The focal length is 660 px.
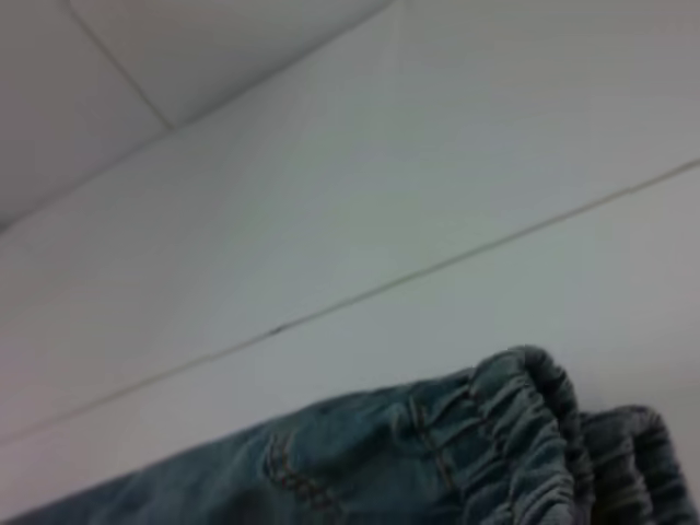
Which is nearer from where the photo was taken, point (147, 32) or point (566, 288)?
point (566, 288)

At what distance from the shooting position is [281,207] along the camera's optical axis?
56.2 centimetres

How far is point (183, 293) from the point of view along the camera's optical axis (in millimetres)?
541

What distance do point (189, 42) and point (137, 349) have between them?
52.7 centimetres

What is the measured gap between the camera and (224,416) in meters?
0.379

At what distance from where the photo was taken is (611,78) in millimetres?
421

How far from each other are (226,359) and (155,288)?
0.184 meters

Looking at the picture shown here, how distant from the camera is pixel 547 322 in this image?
0.297 meters

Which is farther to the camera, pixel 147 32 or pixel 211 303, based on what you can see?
pixel 147 32

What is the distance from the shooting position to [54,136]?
3.266ft

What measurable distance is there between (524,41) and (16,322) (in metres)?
0.587

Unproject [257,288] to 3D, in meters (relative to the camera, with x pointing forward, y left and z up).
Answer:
(0.475, 0.071, -0.017)

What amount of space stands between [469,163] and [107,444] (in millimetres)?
297

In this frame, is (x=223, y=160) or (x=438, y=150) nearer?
(x=438, y=150)

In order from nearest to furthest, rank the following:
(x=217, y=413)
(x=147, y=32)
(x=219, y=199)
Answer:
(x=217, y=413)
(x=219, y=199)
(x=147, y=32)

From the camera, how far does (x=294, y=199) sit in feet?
1.835

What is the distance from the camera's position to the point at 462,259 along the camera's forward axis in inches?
14.43

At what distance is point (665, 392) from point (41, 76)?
3.082ft

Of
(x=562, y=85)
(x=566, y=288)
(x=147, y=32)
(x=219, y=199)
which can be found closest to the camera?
(x=566, y=288)

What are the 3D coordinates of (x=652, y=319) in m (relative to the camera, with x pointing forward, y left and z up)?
(0.267, -0.118, -0.022)

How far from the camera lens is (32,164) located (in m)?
1.030

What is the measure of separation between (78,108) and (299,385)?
2.506 feet

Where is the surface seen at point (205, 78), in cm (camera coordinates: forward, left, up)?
(92.0, 20.9, 25.7)
